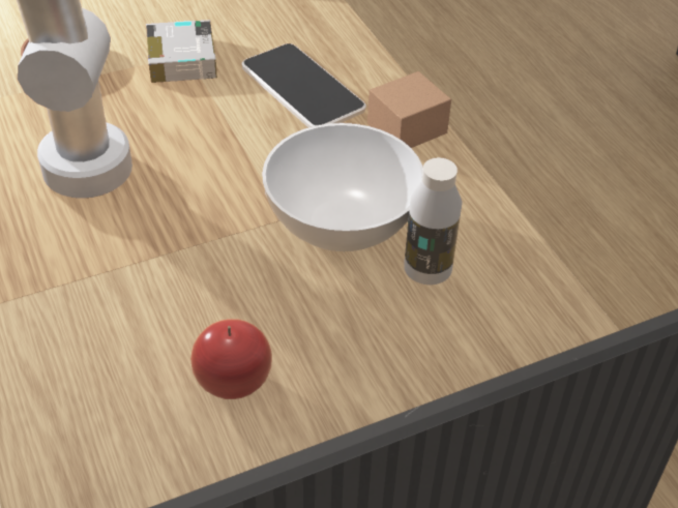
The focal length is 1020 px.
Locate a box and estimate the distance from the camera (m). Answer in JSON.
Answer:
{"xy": [180, 51], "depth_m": 1.172}

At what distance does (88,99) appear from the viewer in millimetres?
950

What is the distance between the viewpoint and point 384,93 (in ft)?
3.584

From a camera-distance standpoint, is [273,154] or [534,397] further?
[273,154]

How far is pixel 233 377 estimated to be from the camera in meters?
0.826

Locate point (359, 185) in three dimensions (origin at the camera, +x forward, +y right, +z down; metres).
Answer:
(1.043, 0.021, -0.070)

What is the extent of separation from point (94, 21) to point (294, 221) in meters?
0.270

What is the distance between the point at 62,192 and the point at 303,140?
247mm

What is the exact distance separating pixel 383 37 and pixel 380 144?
144.6 cm

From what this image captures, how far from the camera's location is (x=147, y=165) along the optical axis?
1.074 m

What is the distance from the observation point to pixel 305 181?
1.035m

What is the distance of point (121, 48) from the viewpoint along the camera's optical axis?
1221mm

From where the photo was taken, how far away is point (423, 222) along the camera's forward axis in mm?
909

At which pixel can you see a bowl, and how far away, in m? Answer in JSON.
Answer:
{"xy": [342, 185], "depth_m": 1.045}

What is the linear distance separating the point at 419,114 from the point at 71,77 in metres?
0.357

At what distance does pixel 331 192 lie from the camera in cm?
104.2

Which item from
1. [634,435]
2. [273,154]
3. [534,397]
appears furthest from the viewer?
[273,154]

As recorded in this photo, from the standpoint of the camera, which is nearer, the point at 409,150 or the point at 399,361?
the point at 399,361

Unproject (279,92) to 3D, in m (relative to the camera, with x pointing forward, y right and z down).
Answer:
(1.154, -0.067, -0.183)

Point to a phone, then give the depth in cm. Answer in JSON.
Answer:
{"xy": [303, 86], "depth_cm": 116.4}
